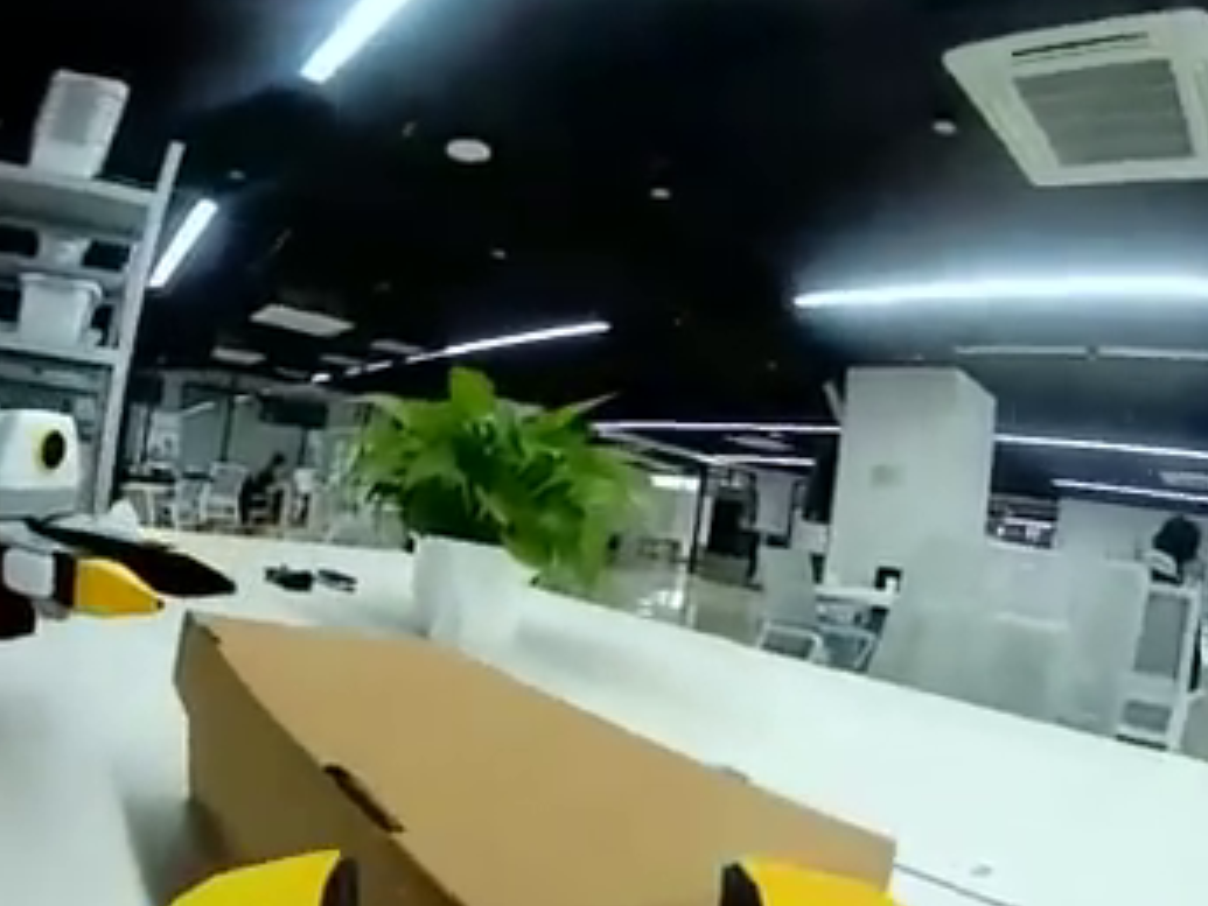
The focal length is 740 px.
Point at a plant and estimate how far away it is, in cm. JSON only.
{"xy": [477, 466], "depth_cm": 85.0}
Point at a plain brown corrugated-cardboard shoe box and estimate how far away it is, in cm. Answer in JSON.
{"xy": [540, 855], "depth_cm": 15.8}
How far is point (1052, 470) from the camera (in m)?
4.98
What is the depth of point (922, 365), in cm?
506.7
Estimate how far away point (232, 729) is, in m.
0.27
